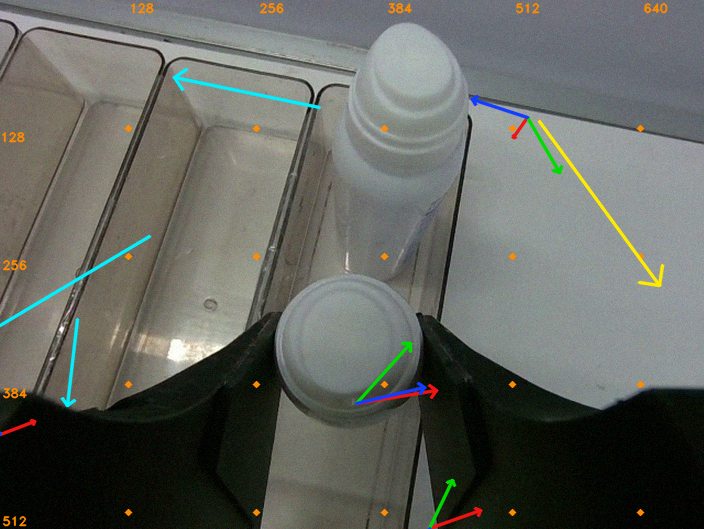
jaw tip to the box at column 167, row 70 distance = 7 in
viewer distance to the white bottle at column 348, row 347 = 4 in
